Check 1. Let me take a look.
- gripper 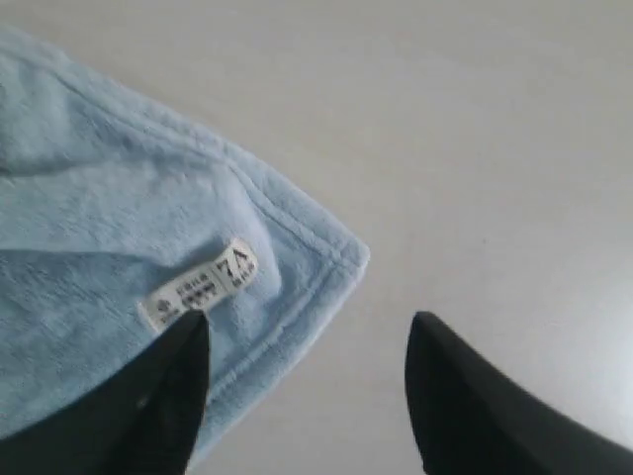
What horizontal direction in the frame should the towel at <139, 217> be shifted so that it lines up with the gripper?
right

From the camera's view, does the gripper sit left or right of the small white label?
right

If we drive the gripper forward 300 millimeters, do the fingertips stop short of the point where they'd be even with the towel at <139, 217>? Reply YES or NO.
NO

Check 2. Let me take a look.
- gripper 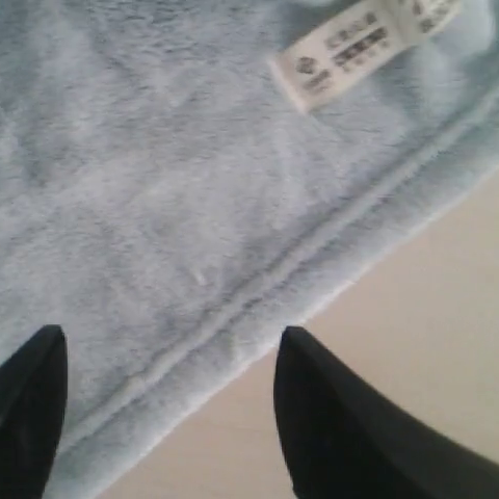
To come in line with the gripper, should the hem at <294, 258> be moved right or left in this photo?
left

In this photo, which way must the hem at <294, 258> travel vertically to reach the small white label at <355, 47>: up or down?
up

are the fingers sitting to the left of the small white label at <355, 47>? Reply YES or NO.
YES

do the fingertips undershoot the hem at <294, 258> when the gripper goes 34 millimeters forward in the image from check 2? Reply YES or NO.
YES

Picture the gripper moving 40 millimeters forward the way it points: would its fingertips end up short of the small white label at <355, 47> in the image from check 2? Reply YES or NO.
YES

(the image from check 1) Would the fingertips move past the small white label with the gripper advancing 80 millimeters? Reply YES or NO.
NO

